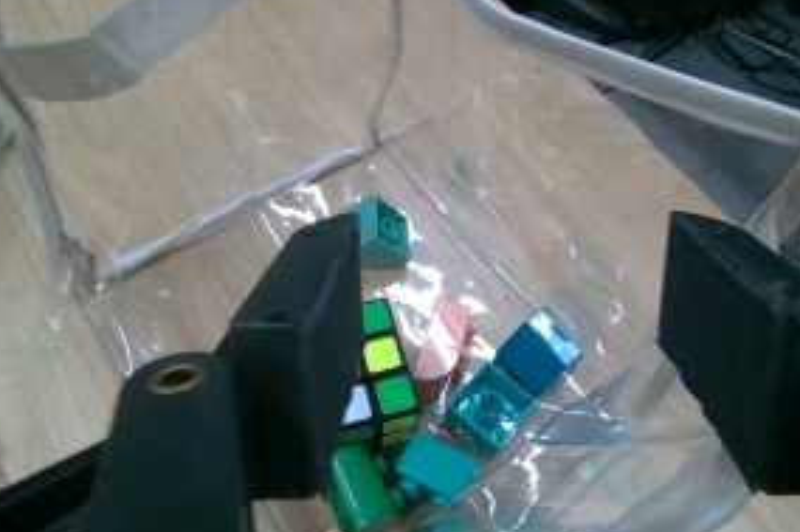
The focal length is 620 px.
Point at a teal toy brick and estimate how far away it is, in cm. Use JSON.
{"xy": [384, 249], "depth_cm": 34.4}
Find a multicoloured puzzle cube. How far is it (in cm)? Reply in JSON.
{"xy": [381, 420], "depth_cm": 24.8}
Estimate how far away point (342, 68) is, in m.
0.457
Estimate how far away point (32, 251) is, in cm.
33.1
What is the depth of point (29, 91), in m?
0.195
